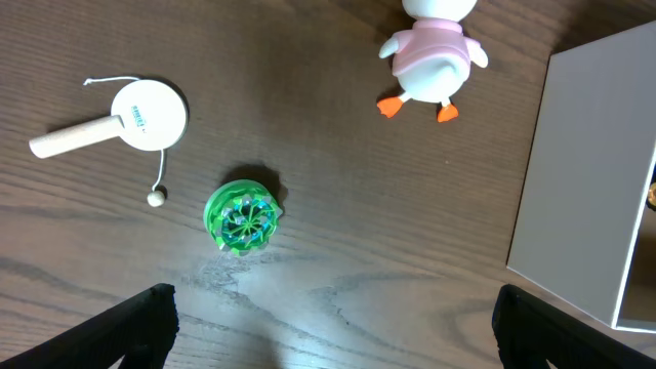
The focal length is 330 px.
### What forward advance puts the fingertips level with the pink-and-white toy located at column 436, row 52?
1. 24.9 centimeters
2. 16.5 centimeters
2. 16.5 centimeters

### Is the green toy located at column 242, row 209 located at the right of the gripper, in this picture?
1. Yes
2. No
2. No

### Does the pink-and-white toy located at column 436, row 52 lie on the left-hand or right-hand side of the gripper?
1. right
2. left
1. right

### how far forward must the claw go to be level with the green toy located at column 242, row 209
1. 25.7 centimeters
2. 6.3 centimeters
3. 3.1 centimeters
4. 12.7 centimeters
4. 12.7 centimeters

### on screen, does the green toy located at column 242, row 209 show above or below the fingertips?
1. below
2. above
2. above

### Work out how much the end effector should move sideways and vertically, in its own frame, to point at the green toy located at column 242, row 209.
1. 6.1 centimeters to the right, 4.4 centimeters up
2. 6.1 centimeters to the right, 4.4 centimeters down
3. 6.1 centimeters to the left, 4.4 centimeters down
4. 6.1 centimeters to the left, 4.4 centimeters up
3. 6.1 centimeters to the left, 4.4 centimeters down

